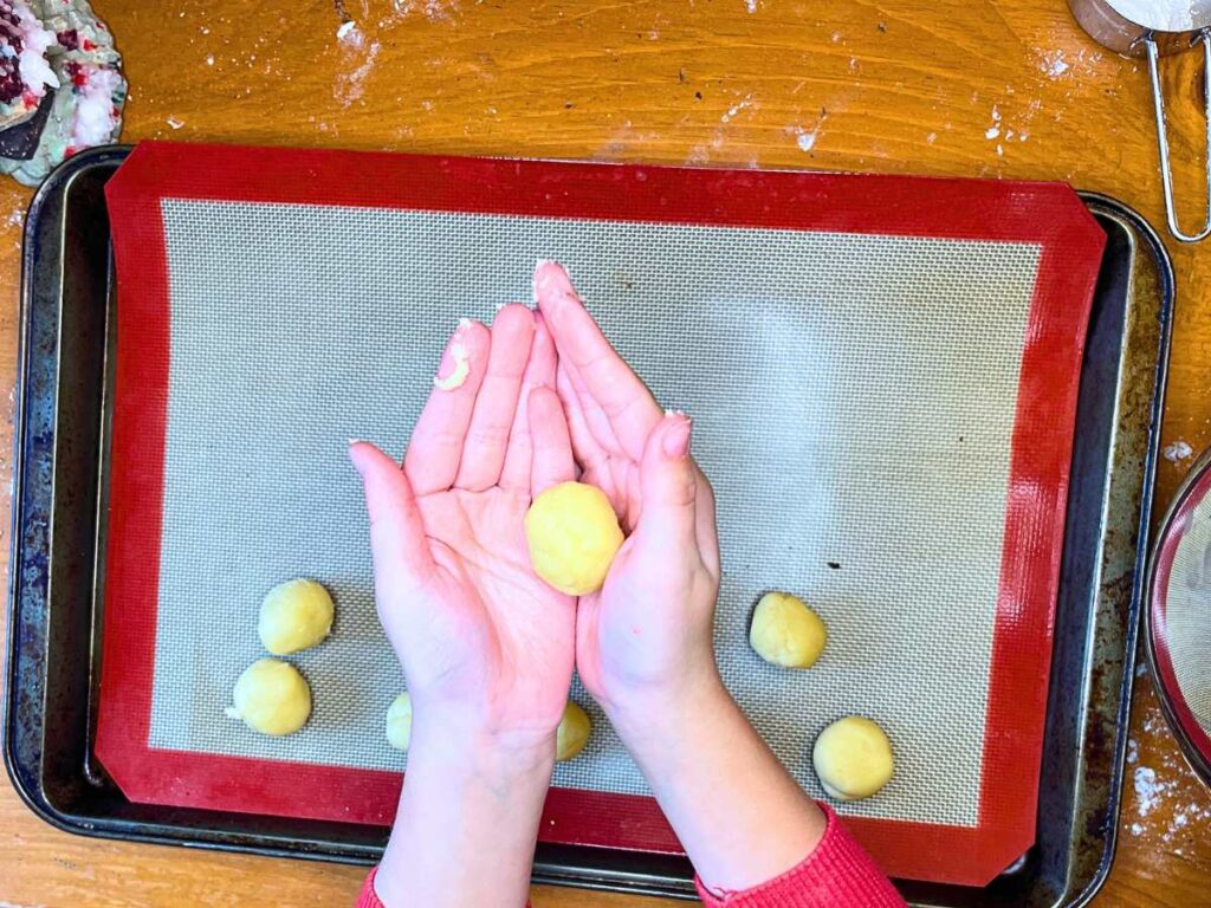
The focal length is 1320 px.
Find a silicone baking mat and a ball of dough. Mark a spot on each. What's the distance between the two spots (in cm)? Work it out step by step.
Silicone baking mat: at (729, 324), depth ≈ 56.5 cm
Ball of dough: at (572, 537), depth ≈ 47.9 cm
Gap across the image ≈ 10.7 cm
Depth gap = 56.5 − 47.9 = 8.6 cm
Straight-line distance = √(gap across the image² + depth gap²) = √(10.7² + 8.6²) = 13.7 cm
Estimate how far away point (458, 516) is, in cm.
50.3
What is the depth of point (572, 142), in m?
0.570
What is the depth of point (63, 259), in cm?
56.3
